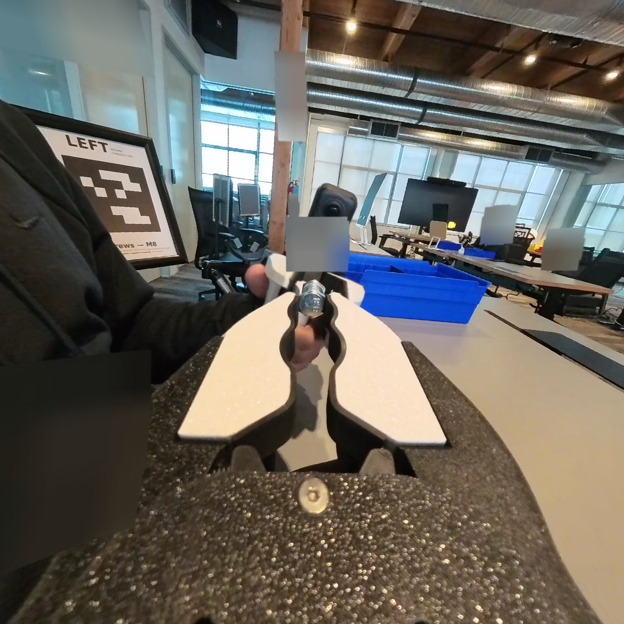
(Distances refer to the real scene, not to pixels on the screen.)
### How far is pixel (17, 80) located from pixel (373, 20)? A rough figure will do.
Estimated: 159 in.

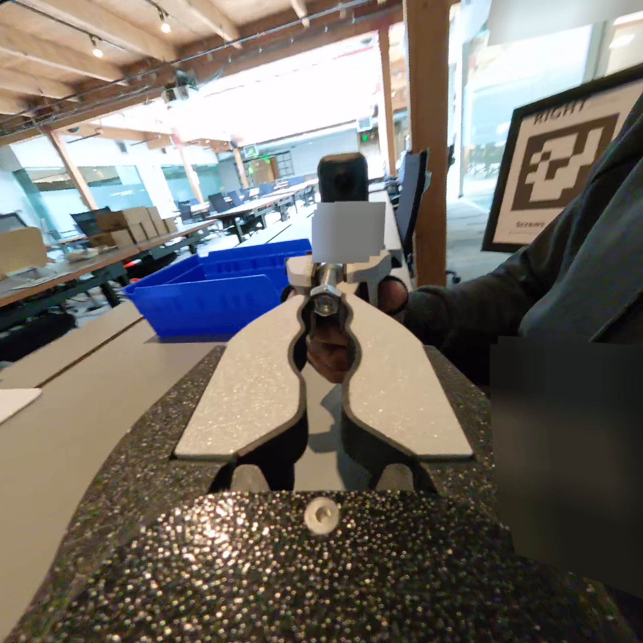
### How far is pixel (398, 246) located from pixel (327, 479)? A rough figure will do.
Estimated: 31 in.

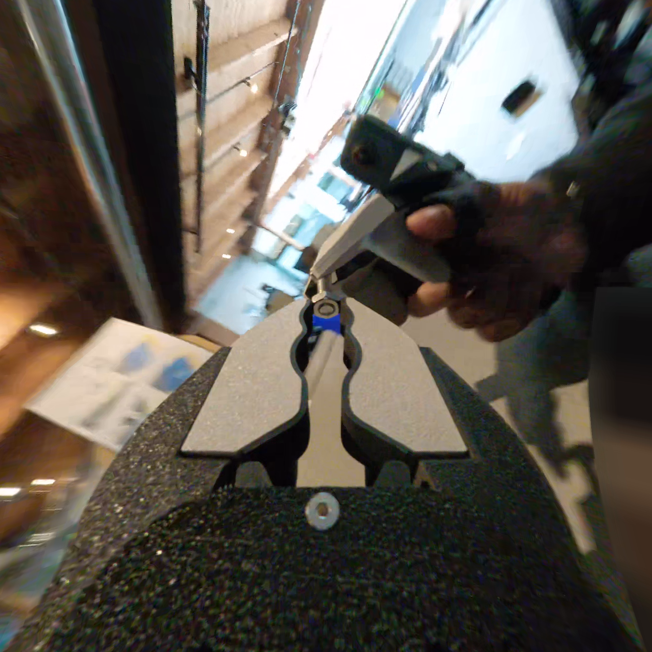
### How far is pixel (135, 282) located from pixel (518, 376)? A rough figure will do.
Estimated: 169 in.

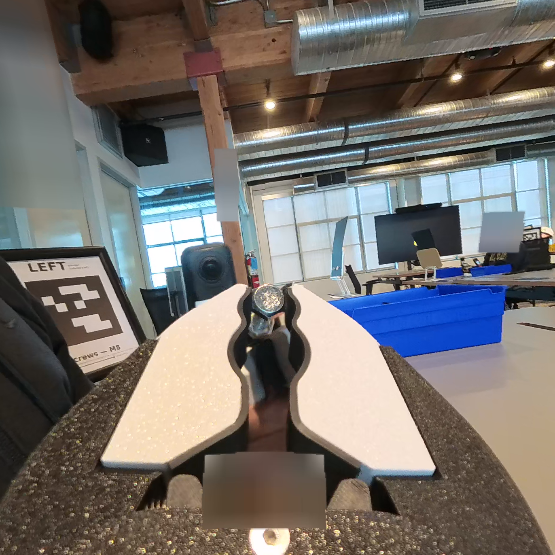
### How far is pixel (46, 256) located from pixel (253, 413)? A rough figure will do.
Estimated: 27 in.

